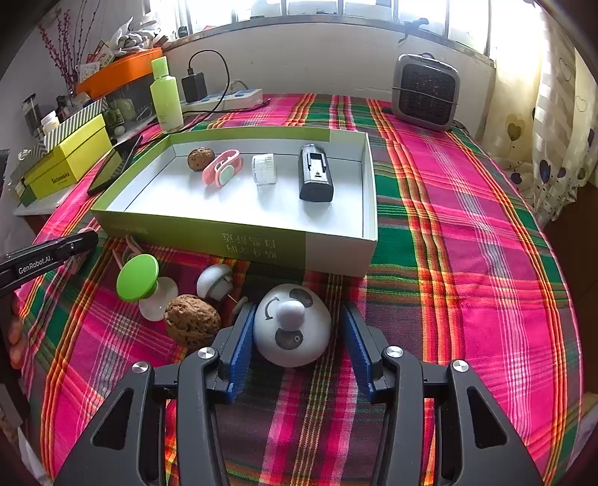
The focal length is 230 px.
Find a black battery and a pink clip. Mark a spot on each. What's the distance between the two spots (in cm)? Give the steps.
Black battery: at (315, 178), depth ≈ 17.1 cm
Pink clip: at (222, 173), depth ≈ 19.7 cm
Gap in the image plane ≈ 8.4 cm
Depth gap = 19.7 − 17.1 = 2.6 cm
Straight-line distance = √(gap in the image plane² + depth gap²) = √(8.4² + 2.6²) = 8.8 cm
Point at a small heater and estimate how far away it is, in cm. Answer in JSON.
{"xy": [426, 92], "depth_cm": 26.5}
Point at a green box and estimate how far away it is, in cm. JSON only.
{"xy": [336, 258], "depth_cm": 12.7}
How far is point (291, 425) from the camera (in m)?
0.09
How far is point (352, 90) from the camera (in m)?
0.48
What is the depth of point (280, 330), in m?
0.10
